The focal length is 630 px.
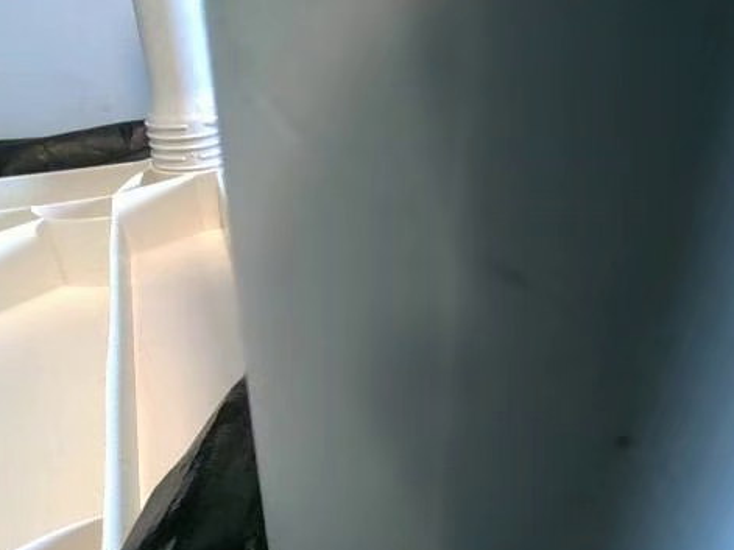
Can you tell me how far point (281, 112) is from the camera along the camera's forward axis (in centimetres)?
5.1

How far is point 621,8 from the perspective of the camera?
41 mm

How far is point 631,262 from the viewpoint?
46 mm

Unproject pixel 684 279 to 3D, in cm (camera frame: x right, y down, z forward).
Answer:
(2.4, 0.0, 4.7)

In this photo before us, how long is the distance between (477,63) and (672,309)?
0.078ft

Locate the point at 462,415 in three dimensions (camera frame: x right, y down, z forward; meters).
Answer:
(0.008, 0.012, 0.052)

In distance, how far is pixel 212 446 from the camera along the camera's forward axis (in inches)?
2.70

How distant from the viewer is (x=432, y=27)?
0.044 m

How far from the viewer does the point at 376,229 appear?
50mm

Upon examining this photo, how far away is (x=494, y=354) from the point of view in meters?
0.050

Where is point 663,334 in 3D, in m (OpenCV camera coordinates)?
(0.023, 0.005, 0.048)

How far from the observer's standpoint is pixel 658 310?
0.155 ft

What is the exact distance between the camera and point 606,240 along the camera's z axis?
0.046m

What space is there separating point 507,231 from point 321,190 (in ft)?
0.050

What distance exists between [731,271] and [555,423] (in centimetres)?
1.8

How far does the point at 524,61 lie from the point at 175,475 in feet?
0.175
